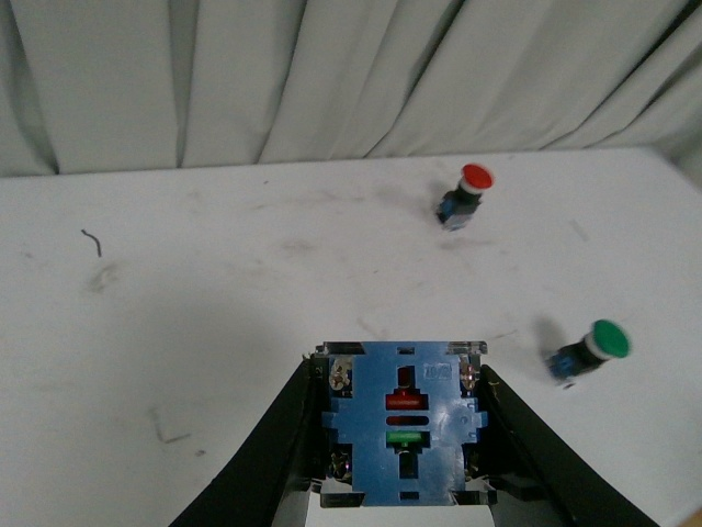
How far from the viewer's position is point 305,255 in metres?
0.447

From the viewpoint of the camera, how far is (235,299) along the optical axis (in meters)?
0.392

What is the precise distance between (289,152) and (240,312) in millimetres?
207

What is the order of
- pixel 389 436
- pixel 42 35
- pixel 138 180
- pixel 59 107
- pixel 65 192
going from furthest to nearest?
pixel 138 180 > pixel 65 192 > pixel 59 107 > pixel 42 35 > pixel 389 436

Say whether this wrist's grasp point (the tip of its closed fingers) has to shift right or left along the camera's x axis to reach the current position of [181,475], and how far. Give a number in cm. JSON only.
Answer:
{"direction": "left", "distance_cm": 12.5}

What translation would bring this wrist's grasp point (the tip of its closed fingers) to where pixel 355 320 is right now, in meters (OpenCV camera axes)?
(-0.005, 0.027, 0.316)

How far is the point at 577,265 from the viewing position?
21.93 inches

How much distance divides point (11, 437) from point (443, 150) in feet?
1.795

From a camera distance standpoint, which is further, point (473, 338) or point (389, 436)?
point (473, 338)

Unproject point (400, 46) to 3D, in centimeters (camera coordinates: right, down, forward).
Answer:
(4.6, -21.0, 41.1)

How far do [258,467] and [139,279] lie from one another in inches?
13.94

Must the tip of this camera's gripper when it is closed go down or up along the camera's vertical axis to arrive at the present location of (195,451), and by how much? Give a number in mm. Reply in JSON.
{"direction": "down", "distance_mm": 108}

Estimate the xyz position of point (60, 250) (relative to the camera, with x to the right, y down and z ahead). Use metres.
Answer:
(-0.249, -0.016, 0.371)

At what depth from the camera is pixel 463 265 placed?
0.504 meters

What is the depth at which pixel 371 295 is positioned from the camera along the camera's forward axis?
0.440 meters

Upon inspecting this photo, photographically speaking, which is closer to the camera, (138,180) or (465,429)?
(465,429)

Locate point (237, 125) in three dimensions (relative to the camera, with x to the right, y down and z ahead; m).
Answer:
(-0.115, -0.144, 0.437)

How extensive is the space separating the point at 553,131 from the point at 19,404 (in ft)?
2.272

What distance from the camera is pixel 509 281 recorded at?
1.661 ft

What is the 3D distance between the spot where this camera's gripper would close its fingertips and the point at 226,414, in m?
0.266

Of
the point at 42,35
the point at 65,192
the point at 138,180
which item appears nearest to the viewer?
the point at 42,35

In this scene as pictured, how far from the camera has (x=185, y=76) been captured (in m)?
0.370

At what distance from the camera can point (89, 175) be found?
0.427m

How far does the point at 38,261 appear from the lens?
1.182 feet

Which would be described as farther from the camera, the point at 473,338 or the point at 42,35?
the point at 473,338

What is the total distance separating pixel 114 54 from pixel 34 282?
0.190 m

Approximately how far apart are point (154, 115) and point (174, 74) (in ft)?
0.146
